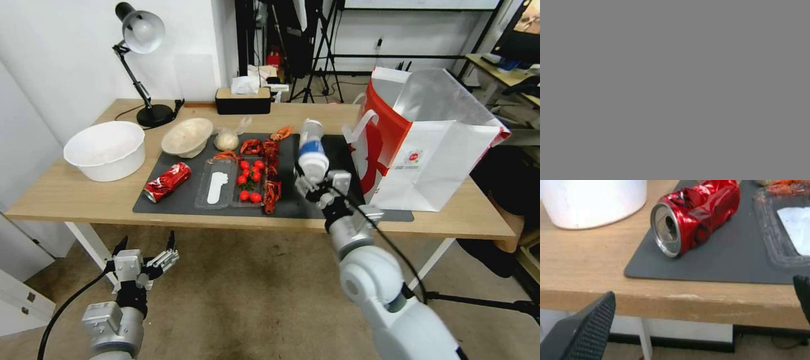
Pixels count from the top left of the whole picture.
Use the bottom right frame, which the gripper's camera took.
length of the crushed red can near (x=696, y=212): 14.1 centimeters
